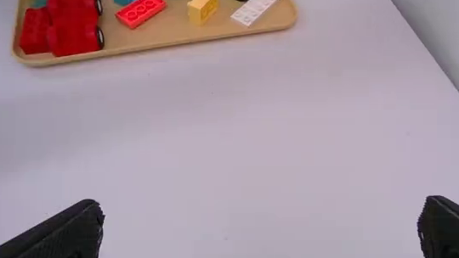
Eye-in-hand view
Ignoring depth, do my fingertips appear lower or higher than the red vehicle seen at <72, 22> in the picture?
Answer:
lower
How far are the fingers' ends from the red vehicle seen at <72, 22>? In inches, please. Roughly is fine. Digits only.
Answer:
16
